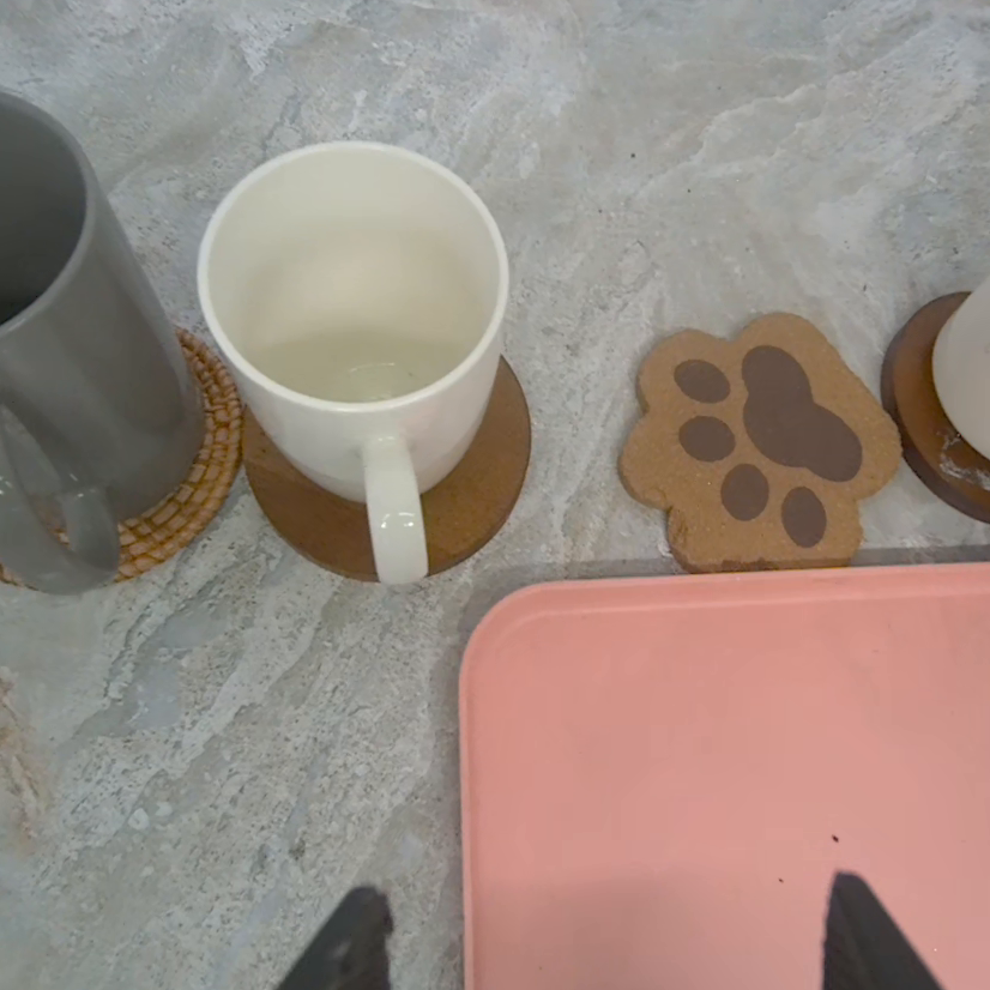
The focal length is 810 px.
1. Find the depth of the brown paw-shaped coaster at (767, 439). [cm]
Around 33.8 cm.
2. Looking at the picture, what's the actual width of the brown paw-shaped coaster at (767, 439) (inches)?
Around 4.7 in.
